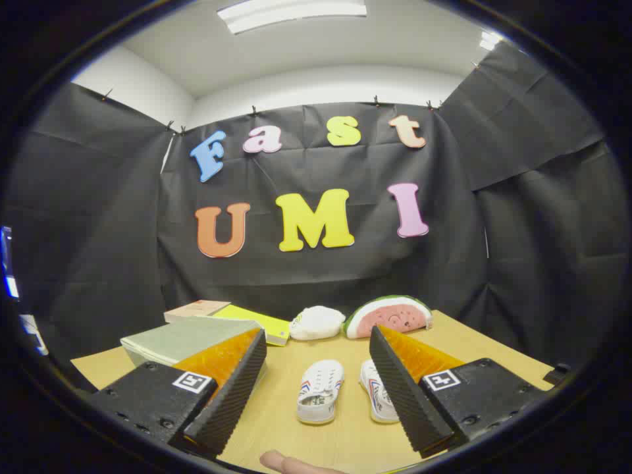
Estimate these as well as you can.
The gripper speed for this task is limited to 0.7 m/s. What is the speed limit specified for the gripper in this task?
0.7 m/s
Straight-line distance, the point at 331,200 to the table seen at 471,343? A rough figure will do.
That's roughly 866 mm.
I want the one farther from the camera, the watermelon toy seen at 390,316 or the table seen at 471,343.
It would be the watermelon toy.
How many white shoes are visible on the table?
Two shoes
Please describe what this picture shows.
A wide-angle view shows gripper jaws over a wooden table holding white shoes, a watermelon-slice-shaped item, a soft white item and several book-like objects, with colorful letters on a black cloth backdrop.
